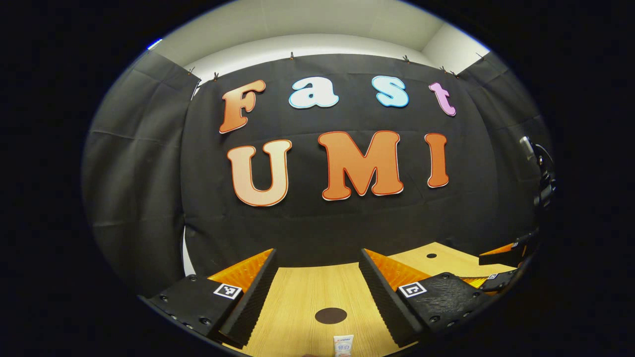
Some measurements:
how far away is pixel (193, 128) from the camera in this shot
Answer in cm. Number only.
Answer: 75.3
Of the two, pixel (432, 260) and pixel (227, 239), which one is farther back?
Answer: pixel (227, 239)
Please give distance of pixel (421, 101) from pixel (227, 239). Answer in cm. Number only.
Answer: 140.4
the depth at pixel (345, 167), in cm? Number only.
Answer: 68.1
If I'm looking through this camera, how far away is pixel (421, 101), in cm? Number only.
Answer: 65.6
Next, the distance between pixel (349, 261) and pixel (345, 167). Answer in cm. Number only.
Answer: 50.9
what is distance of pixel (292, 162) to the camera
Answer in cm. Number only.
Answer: 70.3
